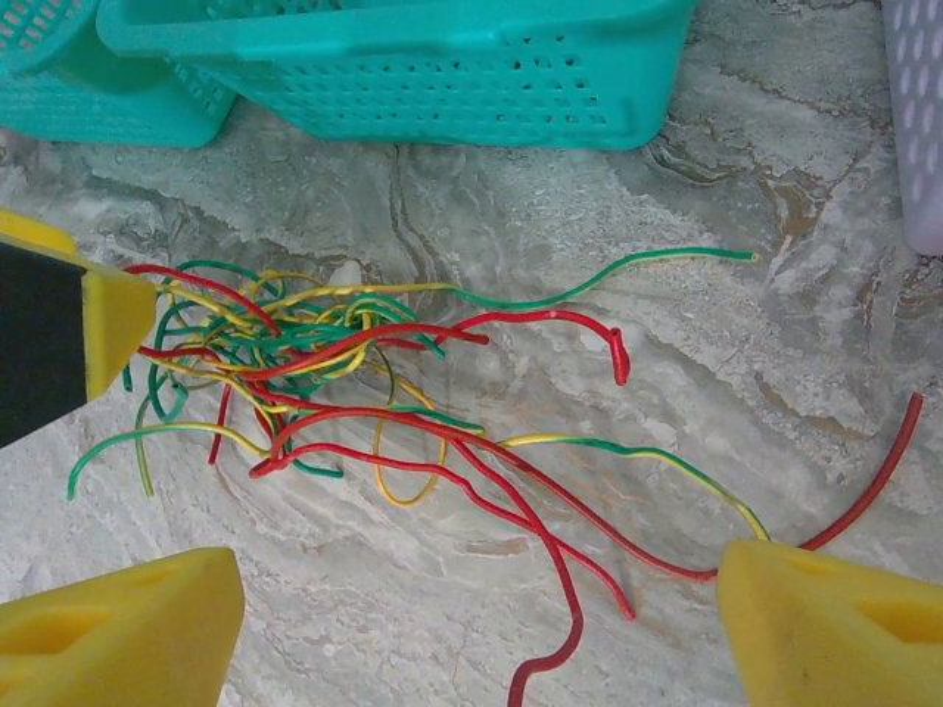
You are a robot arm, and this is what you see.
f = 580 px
Q1. Would the gripper still be short of the mid teal basket near (486, 72) after advancing 7 centimeters in the direction it points?
A1. yes

Q2. In this picture, how far from the camera is the lilac lattice plastic basket near (921, 111) (centimeters)? Answer in a sentence.
A2. The camera is 18.3 centimeters from the lilac lattice plastic basket near (921, 111).

Q3. Give the two-axis move, ignoring depth, that centers the gripper on the lilac lattice plastic basket near (921, 111). (Unit: centimeters) Answer in a sentence.
A3. Shift it 14.3 centimeters to the right and 6.4 centimeters up.

Q4. Robot, how far up or down in your own frame do you need to shift to line up with the mid teal basket near (486, 72) (centimeters)? Answer in a sentence.
A4. Shift 7.6 centimeters up to line up.

Q5. How far should the hand move laterally to line up with the mid teal basket near (486, 72) (centimeters)? Tell me briefly.
A5. Estimate: 0.4 centimeters to the right.

